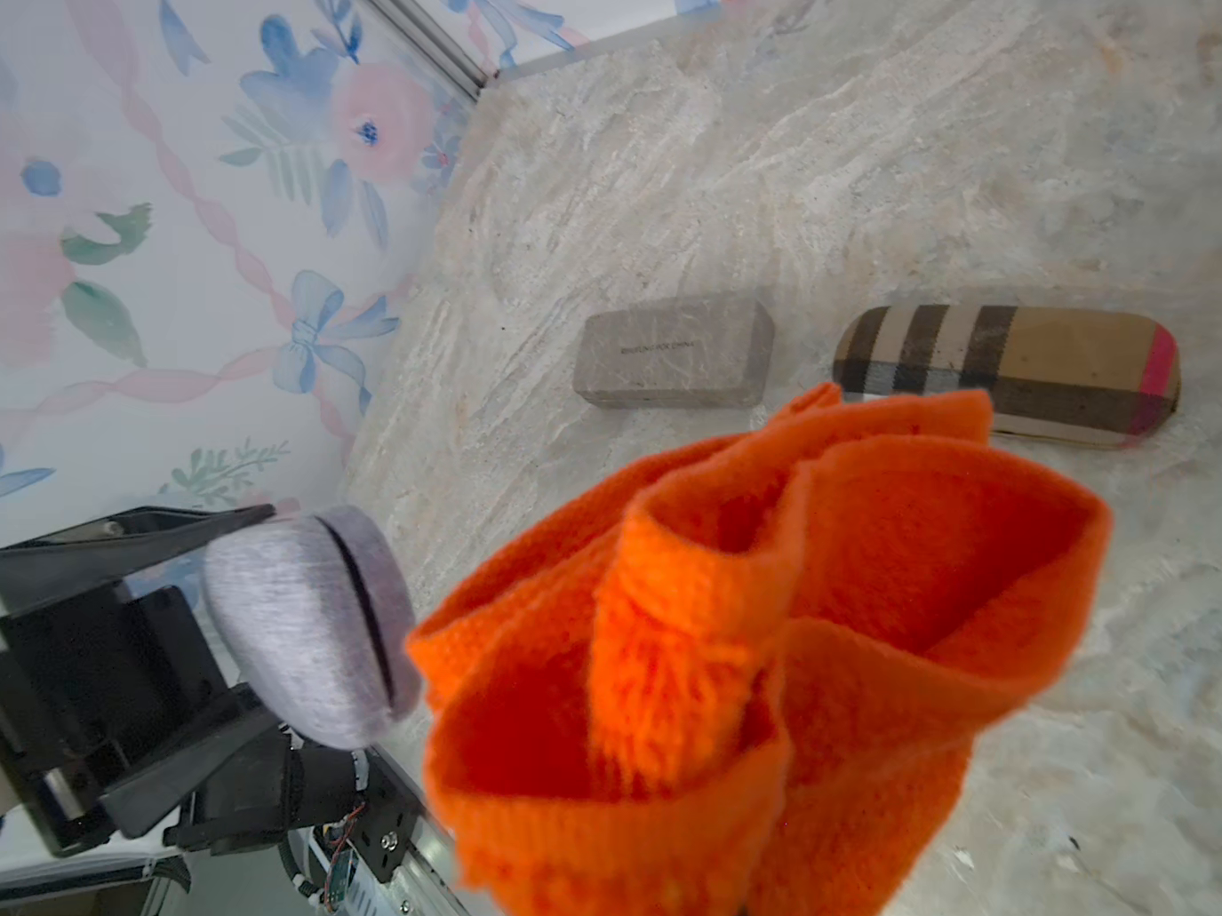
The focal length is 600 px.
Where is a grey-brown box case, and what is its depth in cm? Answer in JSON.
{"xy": [672, 352], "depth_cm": 44.0}
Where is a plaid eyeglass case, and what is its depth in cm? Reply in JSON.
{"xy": [1037, 367], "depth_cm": 29.8}
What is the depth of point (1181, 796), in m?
0.257
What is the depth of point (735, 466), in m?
0.087
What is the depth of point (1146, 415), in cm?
27.5
